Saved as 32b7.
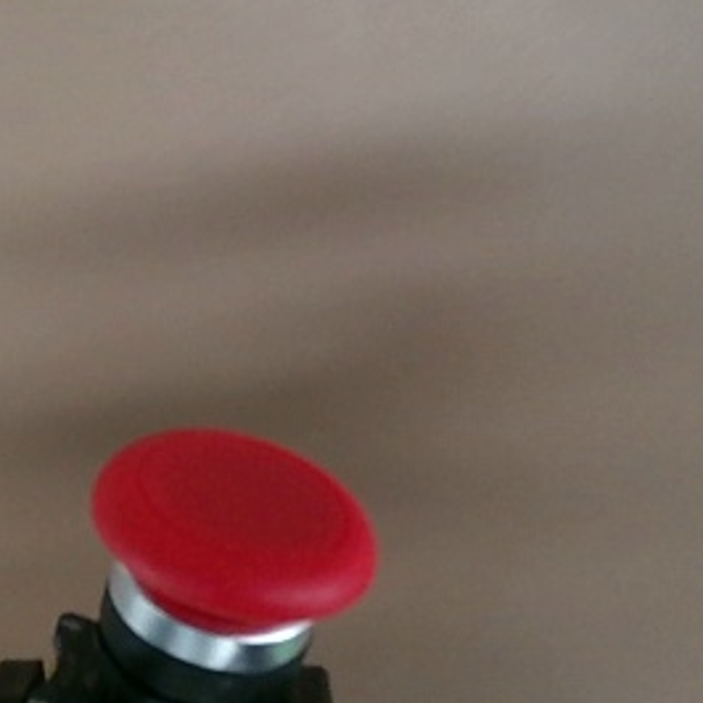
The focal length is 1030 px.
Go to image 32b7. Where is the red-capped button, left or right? Left.
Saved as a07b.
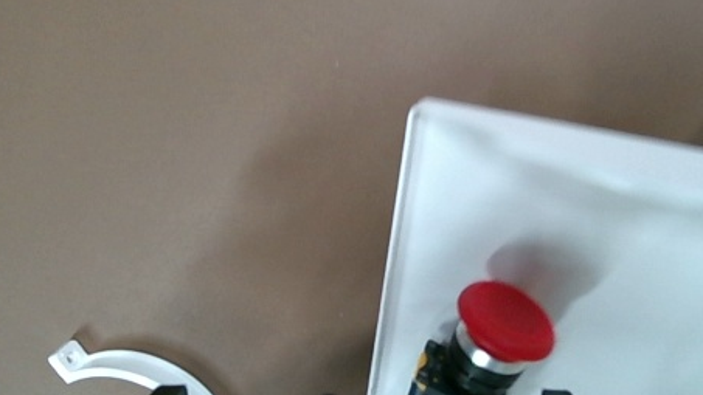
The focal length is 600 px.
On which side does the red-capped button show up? Right.
